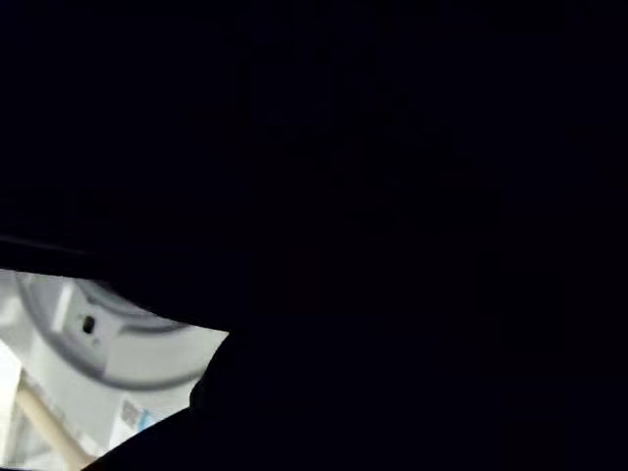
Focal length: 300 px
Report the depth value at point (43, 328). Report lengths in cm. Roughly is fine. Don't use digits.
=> twenty-eight centimetres
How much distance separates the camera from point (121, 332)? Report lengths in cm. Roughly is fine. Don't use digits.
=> twenty-four centimetres
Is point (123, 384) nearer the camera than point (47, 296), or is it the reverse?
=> point (123, 384)
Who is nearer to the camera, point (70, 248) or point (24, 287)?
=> point (70, 248)
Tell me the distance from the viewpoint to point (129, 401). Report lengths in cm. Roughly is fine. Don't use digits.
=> twenty-two centimetres
